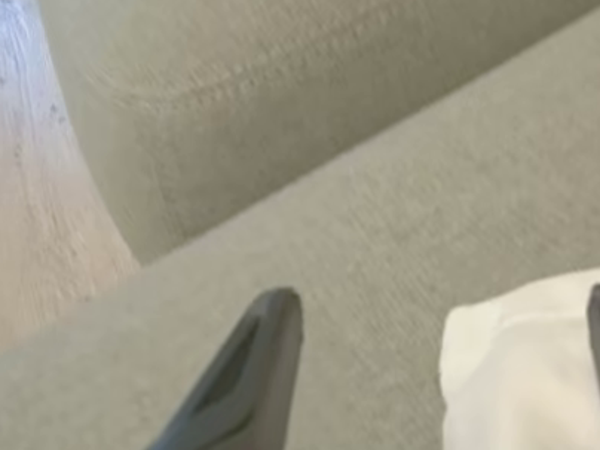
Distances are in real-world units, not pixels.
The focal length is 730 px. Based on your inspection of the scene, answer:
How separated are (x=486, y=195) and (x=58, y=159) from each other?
0.82 m

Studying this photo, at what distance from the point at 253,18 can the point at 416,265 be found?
0.20 metres

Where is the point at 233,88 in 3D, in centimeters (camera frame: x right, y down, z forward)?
(-2.8, -6.1, 33.7)

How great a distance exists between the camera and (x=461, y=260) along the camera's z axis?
0.17 metres

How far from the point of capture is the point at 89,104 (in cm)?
38.9

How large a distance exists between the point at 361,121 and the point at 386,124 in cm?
1.2

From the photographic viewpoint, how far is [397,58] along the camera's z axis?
334 mm

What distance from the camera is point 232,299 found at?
20.4cm

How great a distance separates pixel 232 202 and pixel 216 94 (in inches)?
1.95

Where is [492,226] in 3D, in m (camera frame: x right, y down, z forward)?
(0.048, 0.000, 0.178)

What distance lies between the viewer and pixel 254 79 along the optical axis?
0.34 meters

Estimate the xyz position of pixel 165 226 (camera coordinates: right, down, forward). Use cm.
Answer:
(-6.3, 0.1, 37.2)

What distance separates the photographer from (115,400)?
19.2cm

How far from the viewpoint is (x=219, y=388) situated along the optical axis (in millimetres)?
88

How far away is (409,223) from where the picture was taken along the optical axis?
19.4 centimetres

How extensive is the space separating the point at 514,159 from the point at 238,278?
84mm

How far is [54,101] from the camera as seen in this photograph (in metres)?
1.03
